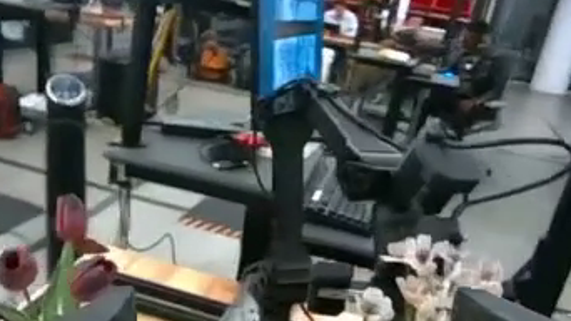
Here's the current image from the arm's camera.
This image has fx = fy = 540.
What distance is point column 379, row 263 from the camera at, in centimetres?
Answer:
50.2
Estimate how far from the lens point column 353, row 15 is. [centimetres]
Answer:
410.5
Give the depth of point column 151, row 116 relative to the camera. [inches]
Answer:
52.8
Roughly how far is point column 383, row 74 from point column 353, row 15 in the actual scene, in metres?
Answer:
0.481
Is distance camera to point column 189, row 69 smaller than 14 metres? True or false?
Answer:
True
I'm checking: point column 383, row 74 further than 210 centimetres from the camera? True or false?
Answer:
True
